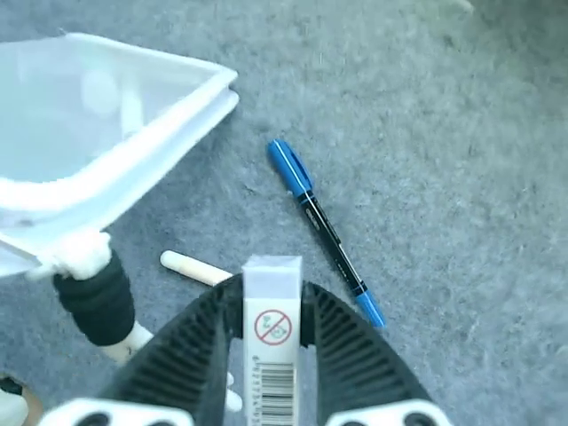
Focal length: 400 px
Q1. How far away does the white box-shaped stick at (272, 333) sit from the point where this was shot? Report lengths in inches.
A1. It's 4.6 inches away.

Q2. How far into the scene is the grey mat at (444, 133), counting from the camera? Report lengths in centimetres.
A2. Approximately 26.9 centimetres.

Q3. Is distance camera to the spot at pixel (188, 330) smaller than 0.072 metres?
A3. no

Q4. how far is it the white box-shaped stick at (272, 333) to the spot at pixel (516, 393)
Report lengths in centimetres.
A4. About 21.9 centimetres.

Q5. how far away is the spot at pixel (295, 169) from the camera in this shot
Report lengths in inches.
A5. Maybe 10.3 inches.

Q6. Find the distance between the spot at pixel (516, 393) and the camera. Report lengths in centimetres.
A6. The camera is 25.6 centimetres from the spot at pixel (516, 393).

